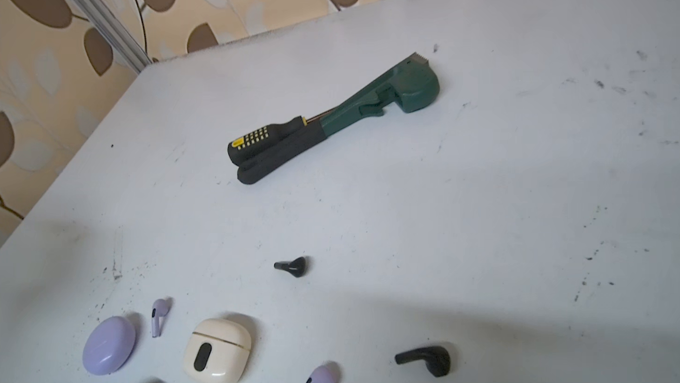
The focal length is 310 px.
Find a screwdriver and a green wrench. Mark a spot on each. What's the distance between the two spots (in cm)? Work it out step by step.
Screwdriver: at (264, 140), depth ~ 34.0 cm
Green wrench: at (380, 96), depth ~ 31.5 cm
Difference in the image plane ~ 12.6 cm
Depth difference = 34.0 - 31.5 = 2.5 cm
Straight-line distance = sqrt(difference in the image plane**2 + depth difference**2) = sqrt(12.6**2 + 2.5**2) = 12.8 cm
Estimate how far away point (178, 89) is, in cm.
56.8
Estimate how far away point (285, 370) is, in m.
0.228
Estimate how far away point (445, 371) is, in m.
0.183
